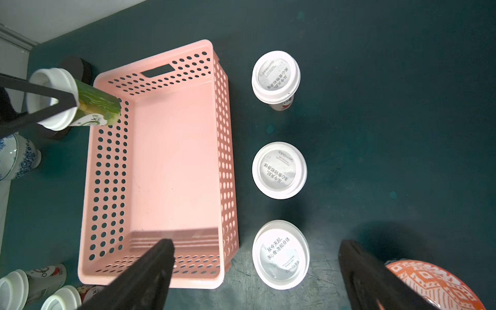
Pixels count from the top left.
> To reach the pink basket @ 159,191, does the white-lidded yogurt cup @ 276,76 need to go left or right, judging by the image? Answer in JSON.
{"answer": "left"}
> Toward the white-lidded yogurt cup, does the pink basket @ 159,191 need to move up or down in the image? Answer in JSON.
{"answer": "up"}
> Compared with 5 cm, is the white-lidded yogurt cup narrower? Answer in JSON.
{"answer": false}
